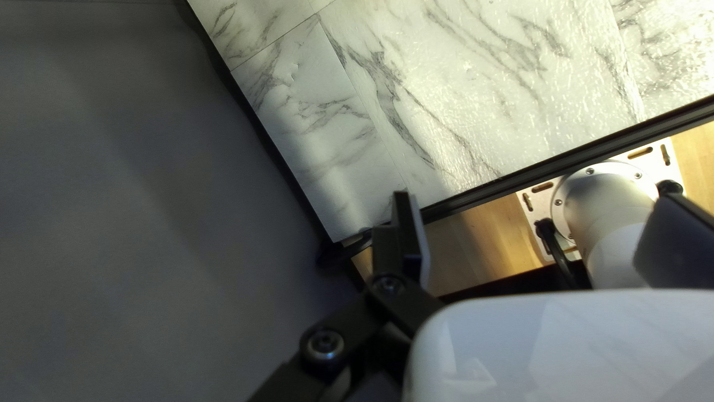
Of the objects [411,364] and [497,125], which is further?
[497,125]

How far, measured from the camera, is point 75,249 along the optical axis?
356 millimetres

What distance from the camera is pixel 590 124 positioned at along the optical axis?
1.665ft

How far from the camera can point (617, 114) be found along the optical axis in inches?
19.52

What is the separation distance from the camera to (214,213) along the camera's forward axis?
0.513m

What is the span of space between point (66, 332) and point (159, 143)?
9.03 inches

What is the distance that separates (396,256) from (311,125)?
50.3 cm

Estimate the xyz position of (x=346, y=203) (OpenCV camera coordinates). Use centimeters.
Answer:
(-2.0, -1.3, 64.0)

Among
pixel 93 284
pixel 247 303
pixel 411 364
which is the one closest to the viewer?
pixel 411 364

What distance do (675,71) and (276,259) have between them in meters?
0.543

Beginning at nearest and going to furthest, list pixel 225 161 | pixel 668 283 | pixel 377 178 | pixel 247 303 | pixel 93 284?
pixel 668 283 < pixel 93 284 < pixel 247 303 < pixel 225 161 < pixel 377 178

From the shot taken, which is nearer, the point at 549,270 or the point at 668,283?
the point at 668,283

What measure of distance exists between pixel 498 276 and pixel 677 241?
528mm

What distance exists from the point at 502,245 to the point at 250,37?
1.546 feet

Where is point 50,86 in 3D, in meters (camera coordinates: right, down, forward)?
(-0.294, -0.120, 0.388)

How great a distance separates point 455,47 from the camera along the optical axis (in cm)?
50.9

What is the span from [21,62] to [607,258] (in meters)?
0.570

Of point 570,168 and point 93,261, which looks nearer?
point 93,261

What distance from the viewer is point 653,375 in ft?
0.218

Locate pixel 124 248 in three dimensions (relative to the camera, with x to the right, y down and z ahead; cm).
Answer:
(-22.7, 3.6, 39.5)

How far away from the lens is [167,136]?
19.29 inches

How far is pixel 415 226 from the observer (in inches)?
4.98

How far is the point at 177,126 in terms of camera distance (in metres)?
0.508
